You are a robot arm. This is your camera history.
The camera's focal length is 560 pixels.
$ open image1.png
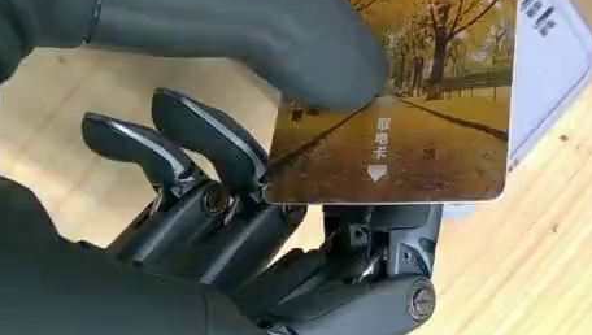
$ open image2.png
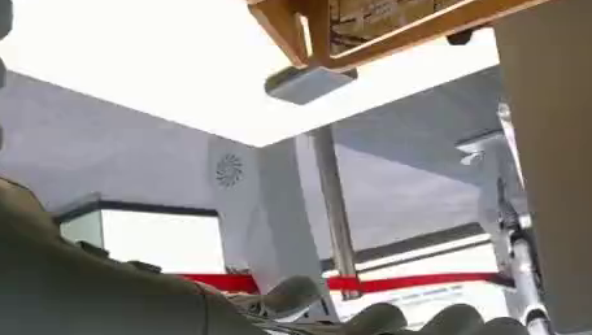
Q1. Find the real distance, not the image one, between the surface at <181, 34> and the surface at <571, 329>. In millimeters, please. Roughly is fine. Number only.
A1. 322

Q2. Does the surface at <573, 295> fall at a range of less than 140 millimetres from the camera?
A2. no

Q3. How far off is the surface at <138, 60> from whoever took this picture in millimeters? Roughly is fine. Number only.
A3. 447

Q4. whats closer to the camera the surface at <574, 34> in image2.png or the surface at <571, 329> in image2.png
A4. surface at <571, 329> in image2.png

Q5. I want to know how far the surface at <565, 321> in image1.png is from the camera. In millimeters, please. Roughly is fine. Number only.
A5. 252

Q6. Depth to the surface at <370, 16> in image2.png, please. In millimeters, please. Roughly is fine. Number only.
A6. 143

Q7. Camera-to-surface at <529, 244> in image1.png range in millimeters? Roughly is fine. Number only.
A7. 239

